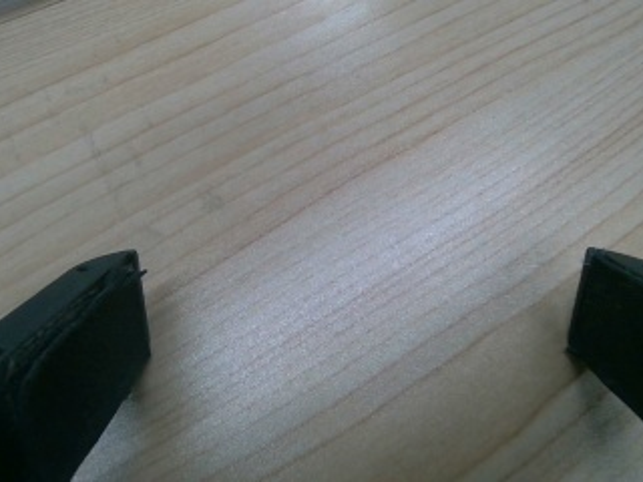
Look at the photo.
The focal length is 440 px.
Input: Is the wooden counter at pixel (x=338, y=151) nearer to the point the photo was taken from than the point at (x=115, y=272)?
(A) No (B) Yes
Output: A
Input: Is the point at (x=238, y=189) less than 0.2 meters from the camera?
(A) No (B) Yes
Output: B
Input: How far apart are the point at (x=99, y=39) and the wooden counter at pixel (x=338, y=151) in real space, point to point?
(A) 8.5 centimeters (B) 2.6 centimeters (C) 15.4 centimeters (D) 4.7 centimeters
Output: A
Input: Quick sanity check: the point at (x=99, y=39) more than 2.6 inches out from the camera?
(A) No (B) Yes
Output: B
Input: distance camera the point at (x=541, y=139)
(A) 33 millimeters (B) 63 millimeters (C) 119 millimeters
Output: C
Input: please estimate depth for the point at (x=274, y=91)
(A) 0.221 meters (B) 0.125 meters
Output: B
